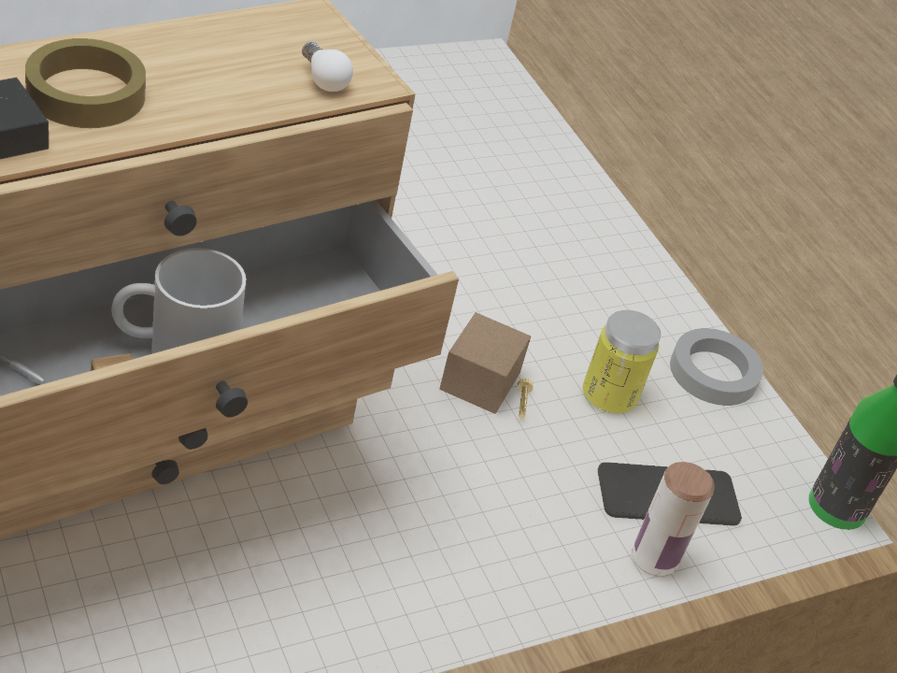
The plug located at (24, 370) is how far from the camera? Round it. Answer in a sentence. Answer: The depth is 1.2 meters.
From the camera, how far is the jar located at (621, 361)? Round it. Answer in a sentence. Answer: I'd say 1.6 meters.
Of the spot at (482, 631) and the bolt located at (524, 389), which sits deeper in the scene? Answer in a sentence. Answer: That's the bolt located at (524, 389).
